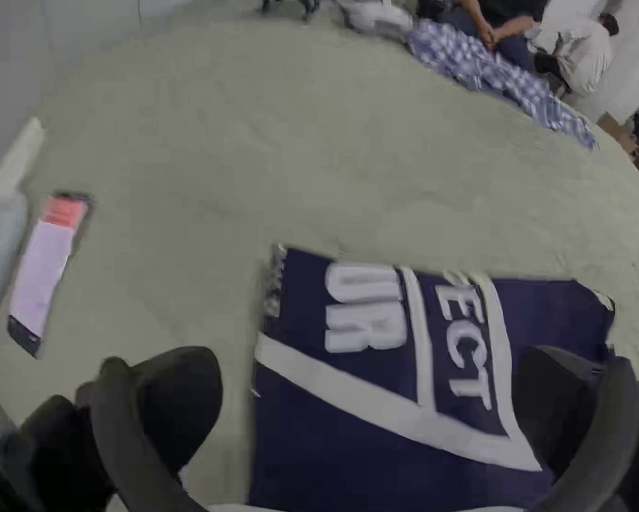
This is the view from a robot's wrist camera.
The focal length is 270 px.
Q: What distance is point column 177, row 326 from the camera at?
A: 165 mm
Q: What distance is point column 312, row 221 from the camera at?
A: 217 mm
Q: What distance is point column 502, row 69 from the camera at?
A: 471 mm
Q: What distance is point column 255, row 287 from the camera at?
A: 184 mm
